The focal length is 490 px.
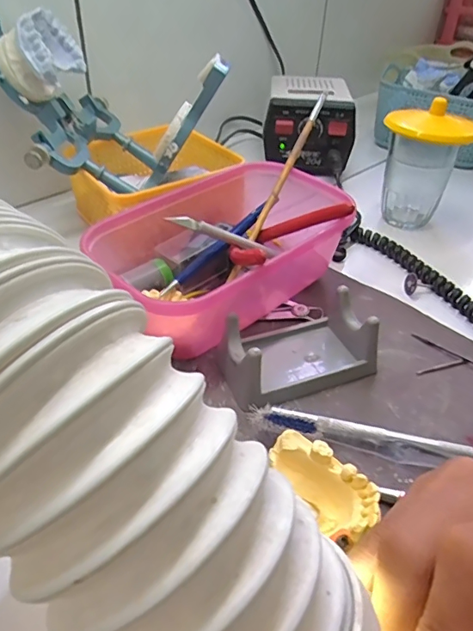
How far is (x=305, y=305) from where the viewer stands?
0.376 metres

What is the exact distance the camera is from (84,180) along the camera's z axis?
42.2 cm

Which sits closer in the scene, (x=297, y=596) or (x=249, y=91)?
(x=297, y=596)

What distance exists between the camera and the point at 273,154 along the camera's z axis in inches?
22.19

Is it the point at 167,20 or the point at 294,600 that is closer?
the point at 294,600

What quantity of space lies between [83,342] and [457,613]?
11.1 cm

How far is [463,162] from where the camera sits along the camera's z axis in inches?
23.92

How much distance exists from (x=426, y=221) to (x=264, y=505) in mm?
458

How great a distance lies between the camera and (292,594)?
9.9 cm

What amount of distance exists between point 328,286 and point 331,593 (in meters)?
0.314

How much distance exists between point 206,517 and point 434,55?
0.926 metres

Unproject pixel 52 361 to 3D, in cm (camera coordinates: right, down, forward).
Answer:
(-3.3, 0.8, 8.7)

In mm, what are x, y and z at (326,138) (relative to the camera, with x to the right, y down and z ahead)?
(101, -198, 547)

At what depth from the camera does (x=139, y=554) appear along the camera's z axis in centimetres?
8.8

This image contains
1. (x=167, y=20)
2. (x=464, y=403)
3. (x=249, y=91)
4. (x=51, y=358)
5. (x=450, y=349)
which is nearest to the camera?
(x=51, y=358)

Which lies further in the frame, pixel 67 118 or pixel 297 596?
pixel 67 118

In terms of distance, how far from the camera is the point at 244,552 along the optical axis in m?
0.096

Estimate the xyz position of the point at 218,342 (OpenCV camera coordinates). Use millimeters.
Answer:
(-12, 18, 325)

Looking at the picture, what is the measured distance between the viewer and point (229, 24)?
23.81 inches

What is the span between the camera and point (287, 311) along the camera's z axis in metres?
0.369

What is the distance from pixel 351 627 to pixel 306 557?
0.062 ft

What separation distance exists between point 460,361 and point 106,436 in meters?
0.303

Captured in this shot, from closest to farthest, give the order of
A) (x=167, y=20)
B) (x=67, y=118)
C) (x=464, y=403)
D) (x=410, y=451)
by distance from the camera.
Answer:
(x=410, y=451) < (x=464, y=403) < (x=67, y=118) < (x=167, y=20)
